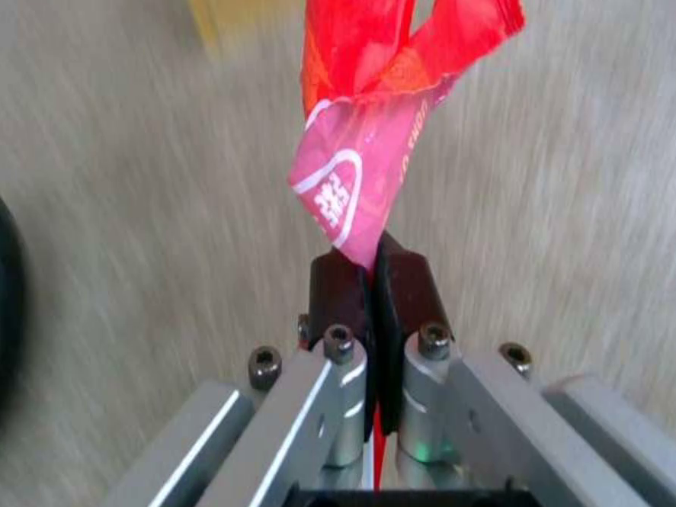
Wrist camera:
Between the spot at pixel (322, 325) and the spot at pixel (295, 390), the one closer to the camera is the spot at pixel (295, 390).
The camera depth at the spot at pixel (333, 388) is eighty-two millimetres.
Between the spot at pixel (332, 304) and the spot at pixel (148, 423), the one that comes first in depth is the spot at pixel (332, 304).
Of the spot at pixel (404, 227) and the spot at pixel (358, 345), the camera is closer to the spot at pixel (358, 345).
